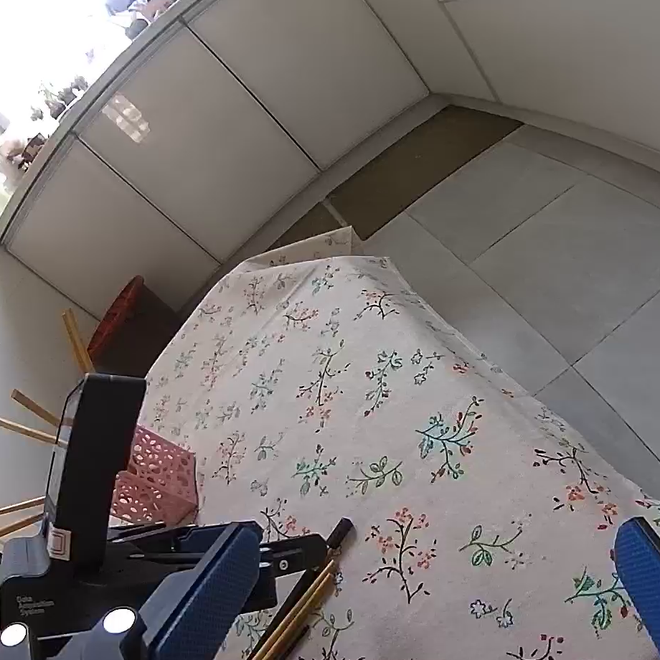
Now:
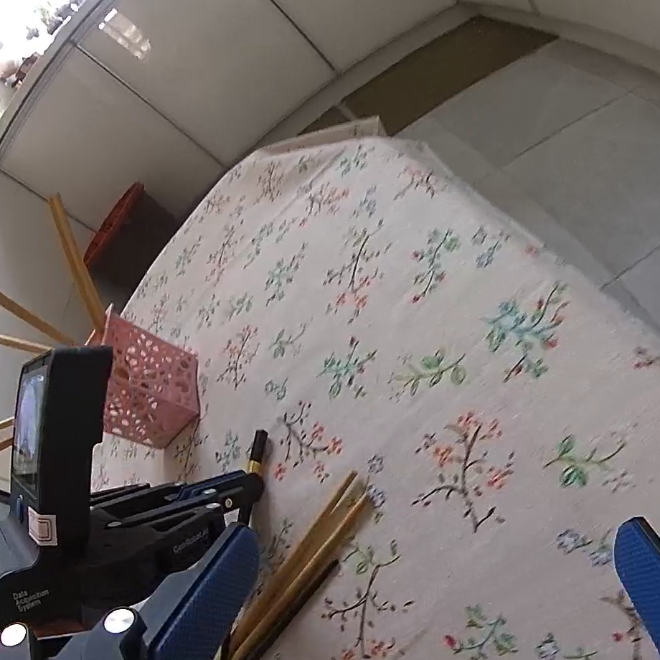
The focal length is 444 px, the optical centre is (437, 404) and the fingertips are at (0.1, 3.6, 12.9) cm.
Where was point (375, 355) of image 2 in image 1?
[335, 460]
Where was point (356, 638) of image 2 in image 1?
out of view
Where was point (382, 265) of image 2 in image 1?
[342, 382]
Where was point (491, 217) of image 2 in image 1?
[428, 339]
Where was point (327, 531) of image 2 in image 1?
[300, 603]
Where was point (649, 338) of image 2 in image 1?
[554, 439]
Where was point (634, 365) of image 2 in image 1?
[533, 464]
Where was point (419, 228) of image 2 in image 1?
[371, 349]
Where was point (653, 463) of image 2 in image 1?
[545, 545]
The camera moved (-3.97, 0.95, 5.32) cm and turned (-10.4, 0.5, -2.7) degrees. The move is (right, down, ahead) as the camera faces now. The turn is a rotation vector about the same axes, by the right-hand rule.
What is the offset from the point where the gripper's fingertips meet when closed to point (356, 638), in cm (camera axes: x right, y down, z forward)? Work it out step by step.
Match in image 1: out of view, so can't triangulate
Depth ≈ 20.2 cm
Right of the camera ≈ -4.2 cm
Down from the camera ≈ 12.0 cm
From the fingertips = (right, down, depth) - fingertips = (-4.2, 12.0, 20.2) - (0.1, 3.6, 12.9) = (-4.3, 8.4, 7.3) cm
Between the fingers? no
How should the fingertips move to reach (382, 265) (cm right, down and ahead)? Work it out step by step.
Match in image 1: (342, 382)
Lens distortion: small
Corrected for the turn = (342, 382) rotated by (10.4, -0.5, 2.7) degrees = (338, 295)
Parallax in x = 338 - 382 = -44 px
Pixels from centre = 338 - 437 = -99 px
Depth = (focal length * move right - pixels from centre * move ahead) / parallax = (444 * (-3.97) - (-99) * 5.32) / (-44) = (-1762.68 - (-526.68)) / (-44) = -1236 / (-44) = 28.1 cm
Right of the camera ≈ -3.6 cm
Down from the camera ≈ -9.1 cm
From the fingertips = (right, down, depth) - fingertips = (-3.6, -9.1, 28.1) - (0.1, 3.6, 12.9) = (-3.7, -12.7, 15.2) cm
Between the fingers? no
